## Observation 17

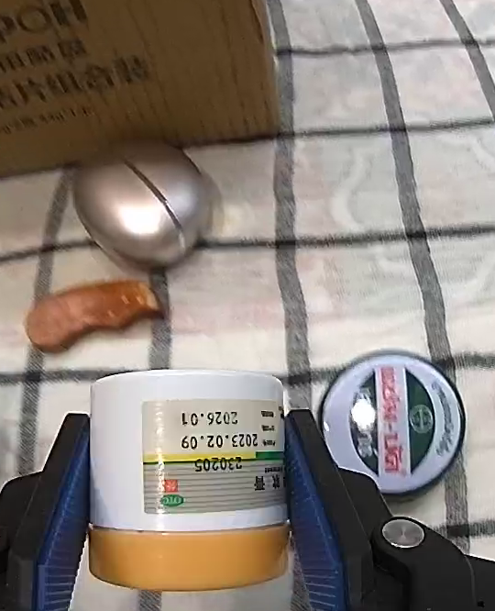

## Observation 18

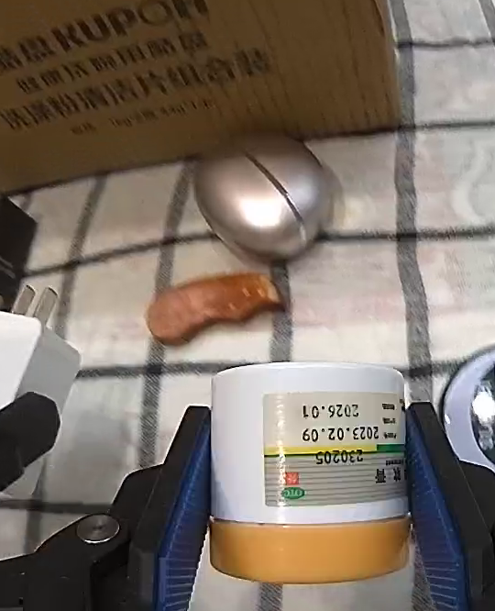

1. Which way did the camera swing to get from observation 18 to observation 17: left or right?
Right.
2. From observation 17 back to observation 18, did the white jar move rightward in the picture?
Yes.
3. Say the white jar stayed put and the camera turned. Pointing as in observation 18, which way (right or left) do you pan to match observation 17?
Right.
